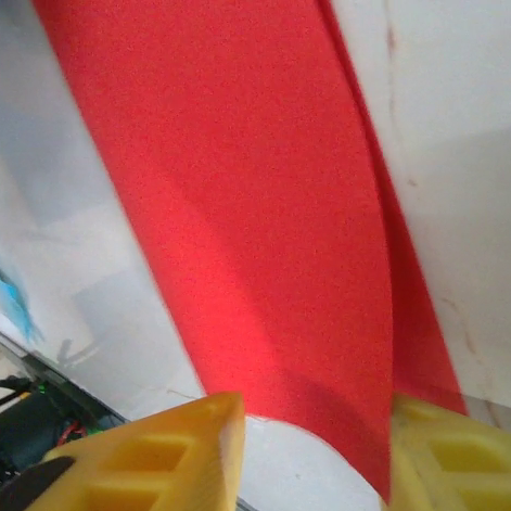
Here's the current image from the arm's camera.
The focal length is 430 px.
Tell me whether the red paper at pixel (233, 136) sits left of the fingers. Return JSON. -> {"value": true}
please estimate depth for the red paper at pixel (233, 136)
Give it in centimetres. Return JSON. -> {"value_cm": 9.8}
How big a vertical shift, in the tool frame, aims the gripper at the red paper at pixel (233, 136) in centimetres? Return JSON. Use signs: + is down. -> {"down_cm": -5.4}
